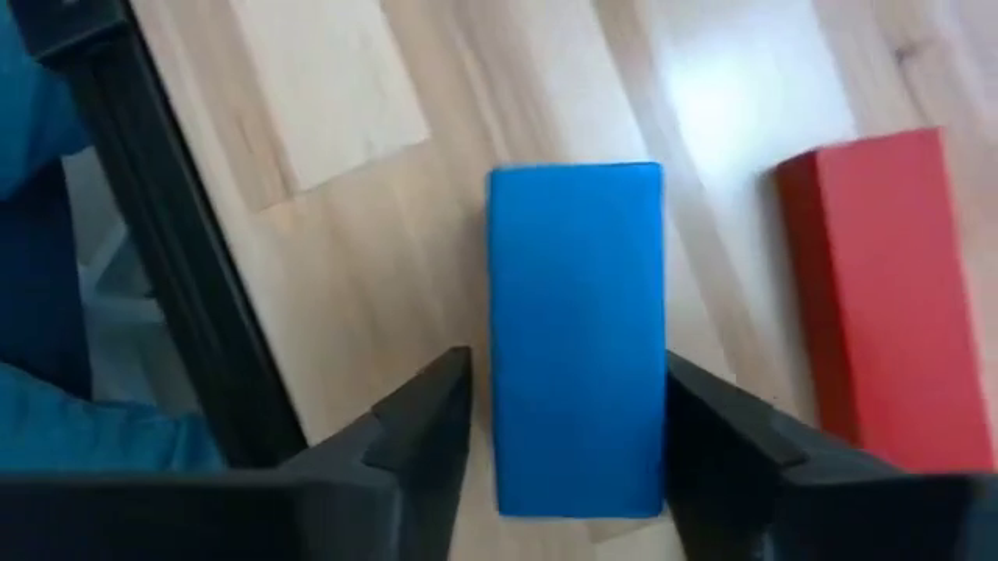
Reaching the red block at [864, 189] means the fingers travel 2 inches to the right, 2 inches up and 0 inches back.
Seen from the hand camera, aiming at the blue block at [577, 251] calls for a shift up.
